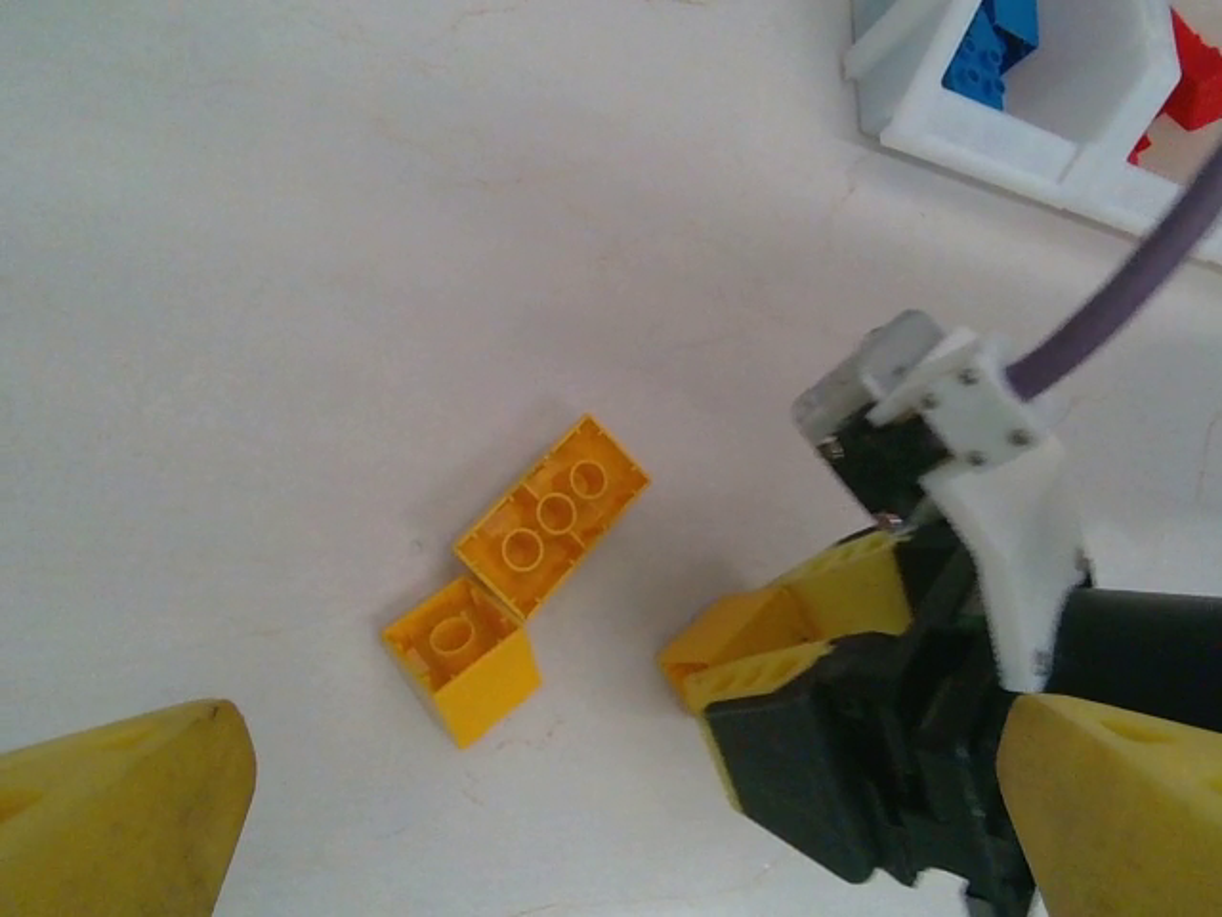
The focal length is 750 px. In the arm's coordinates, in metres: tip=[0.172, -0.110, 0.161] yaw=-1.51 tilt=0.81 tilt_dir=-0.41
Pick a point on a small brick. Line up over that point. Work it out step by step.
Small brick: pixel (459, 660)
Going straight down, the gripper lands at: (424, 692)
Offset right in the picture ≈ 0.011 m
Offset up in the picture ≈ 0.008 m
Picture right, in the arm's axes = (cos(yaw), sin(yaw)) = (cos(-1.51), sin(-1.51)) = (0.061, -0.998)
Picture up, in the arm's axes = (-sin(yaw), cos(yaw)) = (0.998, 0.061)
Move = offset right × picture right + offset up × picture up = 0.011 × (0.061, -0.998) + 0.008 × (0.998, 0.061) = (0.009, -0.010) m
Target = tip + move = (0.172, -0.110) + (0.009, -0.010) = (0.181, -0.120) m
Length of the move = √(0.009² + (-0.010)²) = 0.013 m
Lined up before the move (within 0.02 m)? 0.013 < 0.02, so yes
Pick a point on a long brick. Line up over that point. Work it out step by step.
Long brick: pixel (554, 512)
Going straight down, the gripper lands at: (424, 692)
Offset right in the picture ≈ 0.039 m
Offset up in the picture ≈ 0.053 m
Picture right, in the arm's axes = (cos(yaw), sin(yaw)) = (cos(-1.51), sin(-1.51)) = (0.061, -0.998)
Picture up, in the arm's axes = (-sin(yaw), cos(yaw)) = (0.998, 0.061)
Move = offset right × picture right + offset up × picture up = 0.039 × (0.061, -0.998) + 0.053 × (0.998, 0.061) = (0.055, -0.036) m
Target = tip + move = (0.172, -0.110) + (0.055, -0.036) = (0.227, -0.146) m
Length of the move = √(0.055² + (-0.036)²) = 0.066 m
Lined up before the move (within 0.02 m)? 0.066 ≥ 0.02, so no
